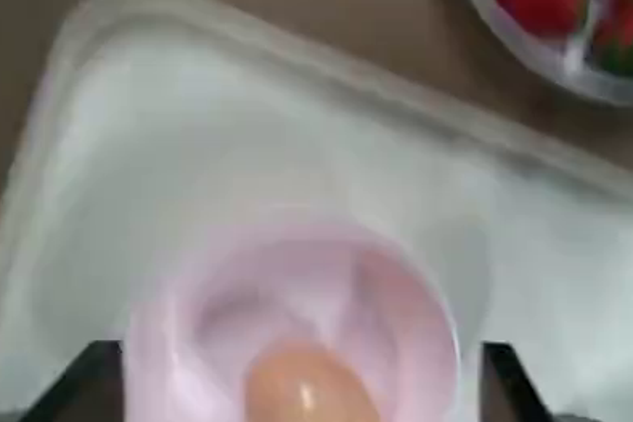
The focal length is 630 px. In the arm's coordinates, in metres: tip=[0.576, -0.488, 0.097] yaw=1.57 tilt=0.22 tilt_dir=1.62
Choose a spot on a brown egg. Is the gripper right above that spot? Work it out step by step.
Brown egg: at (307, 414)
Where the gripper would land: (275, 270)
Gap right in the picture ~ 0.009 m
Gap up in the picture ~ -0.052 m
Picture right, in the arm's axes = (cos(yaw), sin(yaw)) = (cos(1.57), sin(1.57)) = (0.001, 1.000)
Picture up, in the arm's axes = (-sin(yaw), cos(yaw)) = (-1.000, 0.001)
Move = gap right * picture right + gap up * picture up = 0.009 * (0.001, 1.000) + (-0.052) * (-1.000, 0.001) = (0.052, 0.009) m
Goal = tip + move = (0.576, -0.488) + (0.052, 0.009) = (0.628, -0.479) m
Distance to move = sqrt(0.052**2 + 0.009**2) = 0.053 m
Lined up (within 0.02 m)? 0.053 >= 0.02, so no
